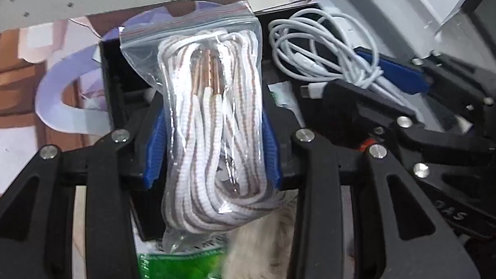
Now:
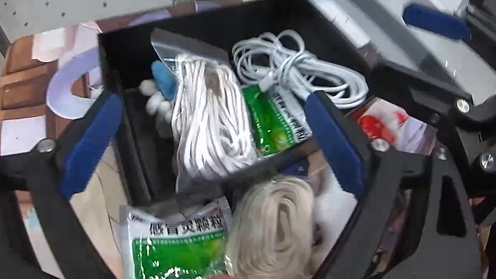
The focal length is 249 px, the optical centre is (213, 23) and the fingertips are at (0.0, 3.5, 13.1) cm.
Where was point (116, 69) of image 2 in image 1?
[116, 75]
